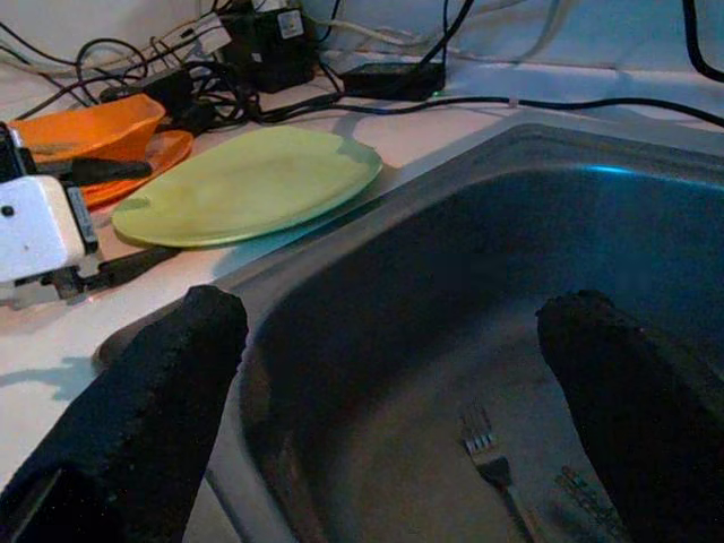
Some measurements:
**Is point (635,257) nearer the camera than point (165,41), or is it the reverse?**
Point (635,257) is closer to the camera.

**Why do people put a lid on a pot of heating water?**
A lid keeps the heat in so the water boils sooner.

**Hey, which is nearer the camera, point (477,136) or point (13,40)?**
Point (477,136) is nearer the lens.

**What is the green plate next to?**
The green plate is on the counter next to the sink.

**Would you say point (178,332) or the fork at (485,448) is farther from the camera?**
The fork at (485,448), I'd say.

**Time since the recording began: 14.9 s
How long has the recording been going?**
The recording has been going for 14.9 s.

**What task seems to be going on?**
The gripper seems to be reaching into the sink, perhaps to pick up cutlery.

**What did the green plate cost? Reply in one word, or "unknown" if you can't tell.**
Unknown

